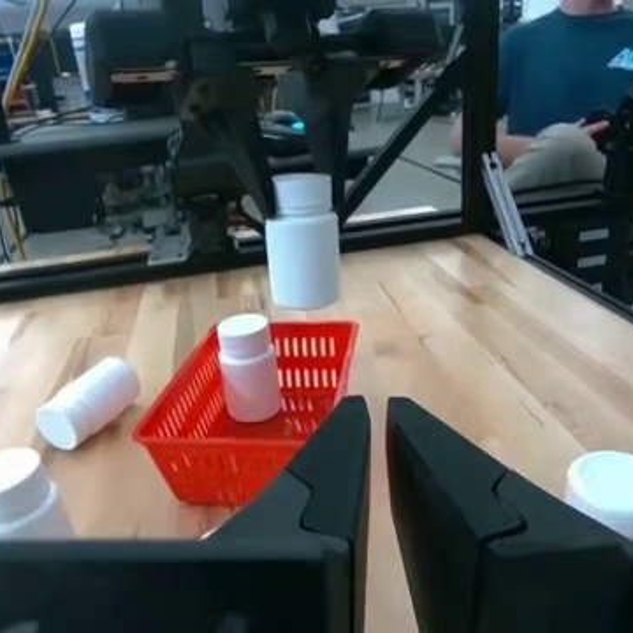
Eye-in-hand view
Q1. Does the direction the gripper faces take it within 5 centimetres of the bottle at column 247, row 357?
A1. no

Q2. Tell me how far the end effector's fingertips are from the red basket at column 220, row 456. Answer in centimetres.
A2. 23.3 centimetres

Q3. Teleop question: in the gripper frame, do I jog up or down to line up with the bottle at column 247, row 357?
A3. down

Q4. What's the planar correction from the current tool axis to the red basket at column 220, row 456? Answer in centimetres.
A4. 7.0 centimetres to the left, 12.7 centimetres down

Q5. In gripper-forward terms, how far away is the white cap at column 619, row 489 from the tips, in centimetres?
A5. 10.0 centimetres

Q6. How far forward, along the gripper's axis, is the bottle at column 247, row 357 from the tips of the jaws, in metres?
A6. 0.265 metres

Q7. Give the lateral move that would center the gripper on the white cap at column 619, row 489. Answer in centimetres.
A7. 11.1 centimetres to the right

